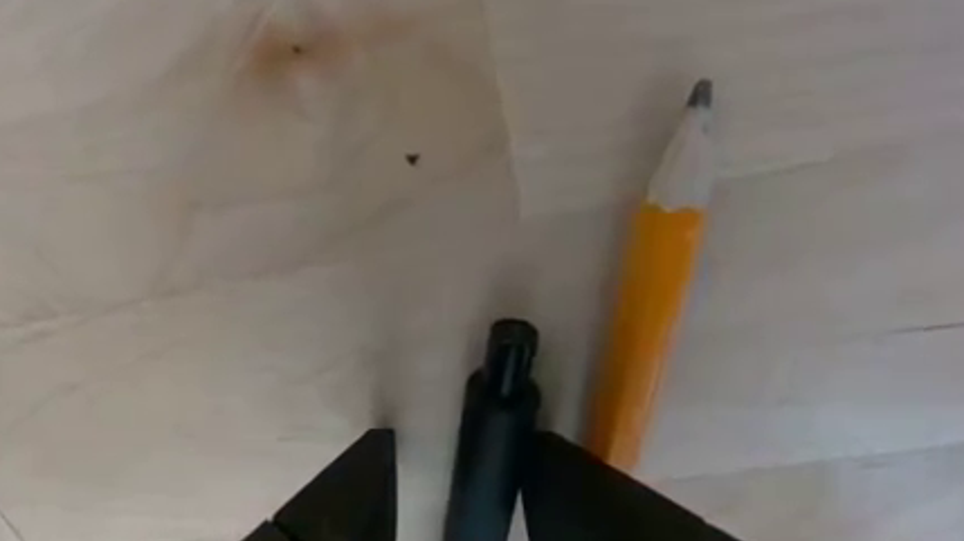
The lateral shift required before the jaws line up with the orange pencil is 2 centimetres to the right.
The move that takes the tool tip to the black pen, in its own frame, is 0 centimetres to the right, 1 centimetre down and 1 centimetre back.
